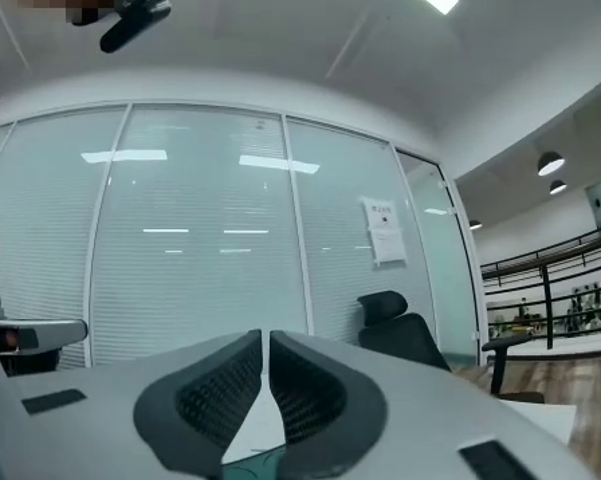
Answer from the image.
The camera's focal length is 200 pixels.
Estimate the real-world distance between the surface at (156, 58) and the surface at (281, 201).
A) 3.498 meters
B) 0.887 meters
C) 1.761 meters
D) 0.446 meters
C) 1.761 meters
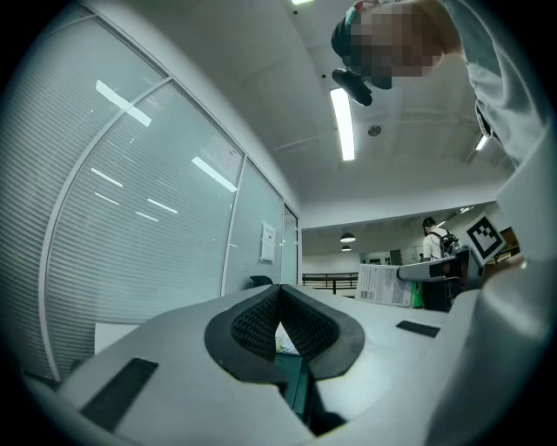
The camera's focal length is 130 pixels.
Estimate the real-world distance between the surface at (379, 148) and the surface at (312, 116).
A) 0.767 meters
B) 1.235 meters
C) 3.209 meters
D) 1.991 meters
D) 1.991 meters
